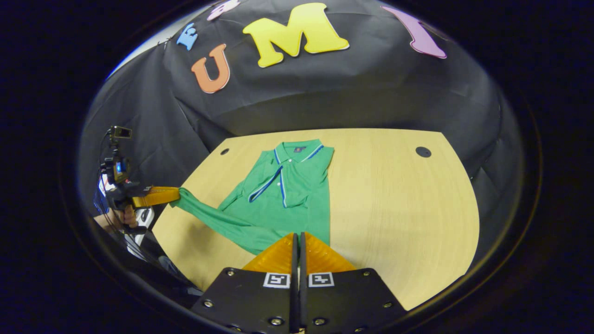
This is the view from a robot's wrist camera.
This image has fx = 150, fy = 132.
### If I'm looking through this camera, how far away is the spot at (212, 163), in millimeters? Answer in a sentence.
Along the camera's viewing axis, the spot at (212, 163) is 666 mm out.

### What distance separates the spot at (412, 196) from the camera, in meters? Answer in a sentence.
The spot at (412, 196) lies at roughly 0.25 m from the camera.

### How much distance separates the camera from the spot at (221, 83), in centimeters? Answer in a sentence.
From where the picture was taken, the spot at (221, 83) is about 54 cm away.

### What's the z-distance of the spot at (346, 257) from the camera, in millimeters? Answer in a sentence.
The estimated depth of the spot at (346, 257) from the camera is 213 mm.

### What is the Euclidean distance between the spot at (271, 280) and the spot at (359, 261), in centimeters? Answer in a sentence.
Going straight from the spot at (271, 280) to the spot at (359, 261) covers 22 cm.

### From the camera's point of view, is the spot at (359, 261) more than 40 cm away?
no

